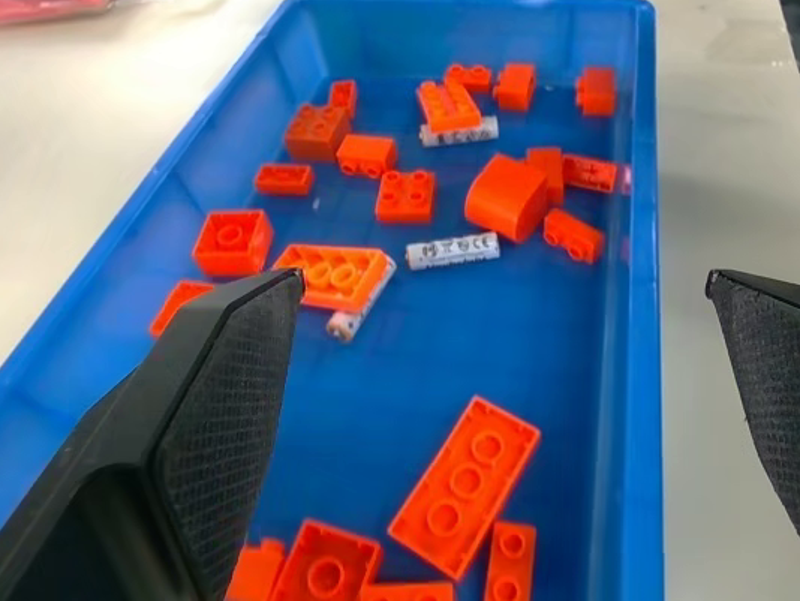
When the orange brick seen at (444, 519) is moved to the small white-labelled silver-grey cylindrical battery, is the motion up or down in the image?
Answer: Up.
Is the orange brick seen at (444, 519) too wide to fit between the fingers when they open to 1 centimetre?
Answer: Yes.
